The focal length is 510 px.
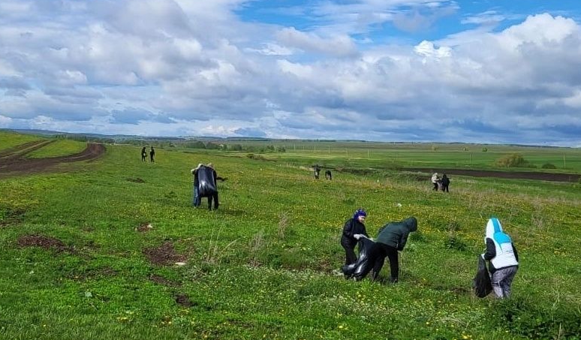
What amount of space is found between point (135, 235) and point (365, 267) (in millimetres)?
8983

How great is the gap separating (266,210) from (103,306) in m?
18.3

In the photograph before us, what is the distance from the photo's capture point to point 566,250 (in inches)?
980

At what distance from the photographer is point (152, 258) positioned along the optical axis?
16235 millimetres

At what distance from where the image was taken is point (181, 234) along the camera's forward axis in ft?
64.9

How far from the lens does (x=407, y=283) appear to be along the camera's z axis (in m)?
15.2

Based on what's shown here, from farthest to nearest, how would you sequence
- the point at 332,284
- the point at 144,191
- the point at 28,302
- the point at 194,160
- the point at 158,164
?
the point at 194,160, the point at 158,164, the point at 144,191, the point at 332,284, the point at 28,302

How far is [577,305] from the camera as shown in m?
13.9

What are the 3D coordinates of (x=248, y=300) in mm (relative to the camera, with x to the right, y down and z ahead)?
(-990, 3051, 11952)

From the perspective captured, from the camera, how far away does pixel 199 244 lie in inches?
719

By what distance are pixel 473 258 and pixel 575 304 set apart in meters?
6.60

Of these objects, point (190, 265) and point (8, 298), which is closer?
point (8, 298)

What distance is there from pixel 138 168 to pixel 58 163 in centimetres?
751

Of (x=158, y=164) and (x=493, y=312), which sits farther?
(x=158, y=164)

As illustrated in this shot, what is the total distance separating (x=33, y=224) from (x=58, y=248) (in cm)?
407

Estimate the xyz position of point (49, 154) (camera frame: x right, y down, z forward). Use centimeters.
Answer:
(-2961, -192, 6322)

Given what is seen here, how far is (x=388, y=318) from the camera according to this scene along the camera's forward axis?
36.1 feet

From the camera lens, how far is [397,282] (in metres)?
15.0

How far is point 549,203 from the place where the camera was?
1783 inches

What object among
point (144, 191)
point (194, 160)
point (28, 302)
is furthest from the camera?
point (194, 160)

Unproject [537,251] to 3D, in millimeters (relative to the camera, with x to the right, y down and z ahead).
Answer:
(11550, 3827, 23821)

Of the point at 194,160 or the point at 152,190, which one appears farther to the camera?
the point at 194,160

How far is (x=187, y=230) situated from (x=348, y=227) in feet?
24.9
